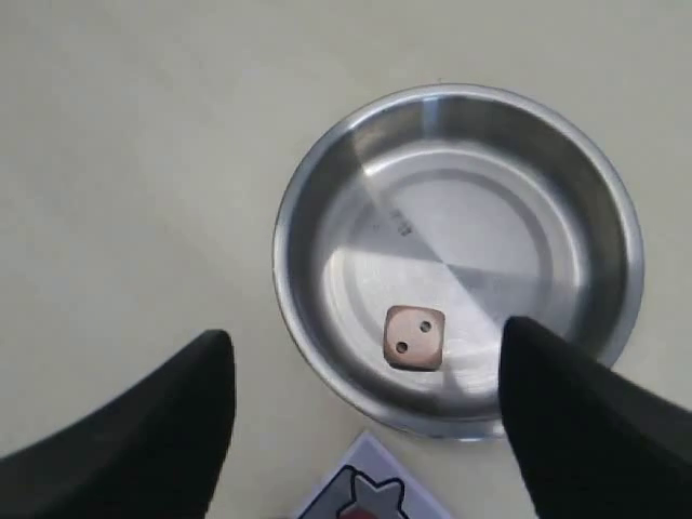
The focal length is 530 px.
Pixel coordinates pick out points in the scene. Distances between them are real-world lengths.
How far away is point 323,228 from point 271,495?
0.146 metres

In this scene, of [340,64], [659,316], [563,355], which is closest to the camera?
[563,355]

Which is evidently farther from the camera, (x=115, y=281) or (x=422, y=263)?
(x=115, y=281)

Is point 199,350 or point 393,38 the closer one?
point 199,350

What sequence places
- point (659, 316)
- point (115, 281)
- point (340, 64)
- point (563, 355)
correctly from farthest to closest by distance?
point (340, 64), point (115, 281), point (659, 316), point (563, 355)

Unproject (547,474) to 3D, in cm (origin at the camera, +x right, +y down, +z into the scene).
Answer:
(3.6, 4.1, 9.4)

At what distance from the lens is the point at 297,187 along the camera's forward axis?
0.282 metres

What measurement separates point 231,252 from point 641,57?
0.908ft

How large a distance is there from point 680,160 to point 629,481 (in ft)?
0.972

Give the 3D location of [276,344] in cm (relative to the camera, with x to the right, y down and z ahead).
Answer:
(-3.9, 6.1, 30.5)

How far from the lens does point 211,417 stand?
0.101 m

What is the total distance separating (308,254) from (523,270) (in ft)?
0.394

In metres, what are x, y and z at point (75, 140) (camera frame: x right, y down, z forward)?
(-0.182, -0.067, 0.363)

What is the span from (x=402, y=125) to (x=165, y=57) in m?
0.182

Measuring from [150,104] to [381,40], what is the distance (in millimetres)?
161

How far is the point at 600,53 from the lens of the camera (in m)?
0.333

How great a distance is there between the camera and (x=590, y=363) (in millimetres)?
94

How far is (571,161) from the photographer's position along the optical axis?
11.01 inches

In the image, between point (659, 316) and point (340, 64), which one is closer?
point (659, 316)

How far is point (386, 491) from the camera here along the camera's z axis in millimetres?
276

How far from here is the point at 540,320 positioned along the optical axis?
28.8 cm

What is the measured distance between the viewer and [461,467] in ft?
0.902

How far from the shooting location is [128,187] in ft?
1.140
